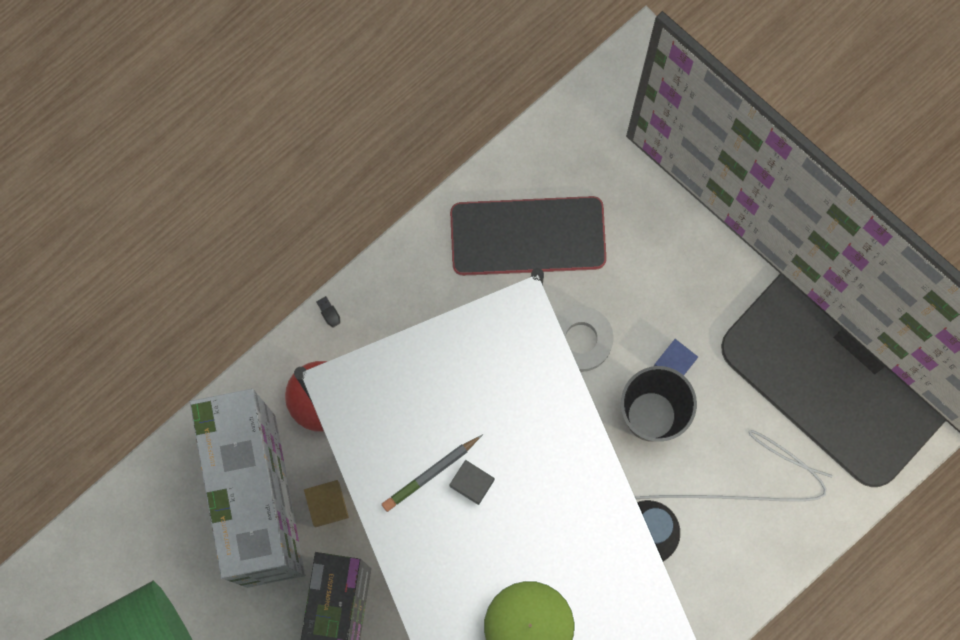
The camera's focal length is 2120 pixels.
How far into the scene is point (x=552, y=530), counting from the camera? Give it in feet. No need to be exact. 5
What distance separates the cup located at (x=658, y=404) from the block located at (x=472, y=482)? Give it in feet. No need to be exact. 2
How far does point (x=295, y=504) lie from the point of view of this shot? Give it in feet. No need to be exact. 7
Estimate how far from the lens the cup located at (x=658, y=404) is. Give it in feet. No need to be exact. 7
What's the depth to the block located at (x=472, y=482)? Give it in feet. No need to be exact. 5
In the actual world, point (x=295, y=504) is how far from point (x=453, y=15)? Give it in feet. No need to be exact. 4
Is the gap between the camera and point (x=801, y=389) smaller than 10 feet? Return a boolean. True
